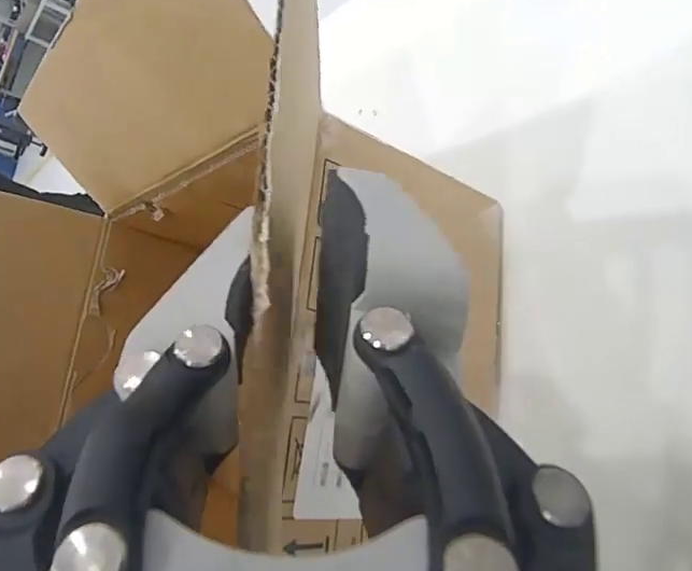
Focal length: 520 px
Q: For this image, is the spot at pixel x=610, y=484 less than 20 centimeters away from the camera? Yes or no?
A: No.
Q: For this image, is the spot at pixel x=599, y=183 less than 70 centimeters away from the camera? Yes or no?
A: Yes.
Q: For this image, is the spot at pixel x=587, y=447 less than 40 centimeters away from the camera? Yes or no?
A: Yes.
Q: For this image, is the spot at pixel x=250, y=130 less than 22 centimeters away from the camera? Yes or no?
A: No.
Q: For this image, is the spot at pixel x=166, y=152 less than 20 centimeters away from the camera? Yes or no?
A: No.
Q: For this image, is the spot at pixel x=425, y=496 less than 3.4 centimeters away from the camera? Yes or no?
A: No.
Q: The spot at pixel x=363, y=384 — depth (centimeters)? Digits only.
A: 8.5
Q: Any idea how far the spot at pixel x=610, y=484 is from the spot at pixel x=599, y=183 (centimeters)? Digits only.
A: 15.4
